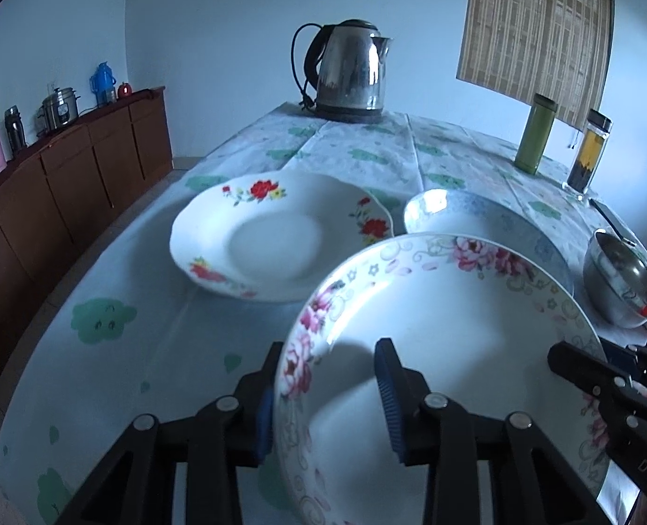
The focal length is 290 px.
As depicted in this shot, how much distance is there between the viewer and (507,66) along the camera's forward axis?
4.108 ft

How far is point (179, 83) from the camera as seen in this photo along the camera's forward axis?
1707mm

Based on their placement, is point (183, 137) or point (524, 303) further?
point (183, 137)

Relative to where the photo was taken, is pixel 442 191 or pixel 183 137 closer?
pixel 442 191

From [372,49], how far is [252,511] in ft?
2.31

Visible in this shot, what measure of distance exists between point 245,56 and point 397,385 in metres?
2.14

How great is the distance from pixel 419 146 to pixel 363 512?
1.764 ft

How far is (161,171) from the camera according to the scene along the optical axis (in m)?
2.04

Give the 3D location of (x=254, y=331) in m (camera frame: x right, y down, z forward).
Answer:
(-0.045, 0.044, 0.177)

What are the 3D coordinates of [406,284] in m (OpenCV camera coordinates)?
(0.043, 0.011, 0.144)

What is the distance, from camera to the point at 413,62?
140.8 cm

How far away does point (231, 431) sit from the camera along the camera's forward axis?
0.07 m

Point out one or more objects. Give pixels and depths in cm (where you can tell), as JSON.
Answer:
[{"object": "red-flowered plate", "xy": [284, 236], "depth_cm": 24.6}, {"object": "steel bowl", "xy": [622, 283]}, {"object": "wooden sideboard", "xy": [59, 180]}, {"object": "steel kettle", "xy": [350, 72], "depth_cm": 52.1}, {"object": "green flask", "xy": [535, 133], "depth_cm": 44.6}, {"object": "tea bottle", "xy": [589, 152]}]

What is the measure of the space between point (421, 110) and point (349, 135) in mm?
1471

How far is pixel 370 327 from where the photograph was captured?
13.2cm

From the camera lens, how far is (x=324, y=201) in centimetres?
27.4

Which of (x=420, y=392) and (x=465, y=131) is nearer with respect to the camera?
(x=420, y=392)

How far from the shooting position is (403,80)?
4.921ft
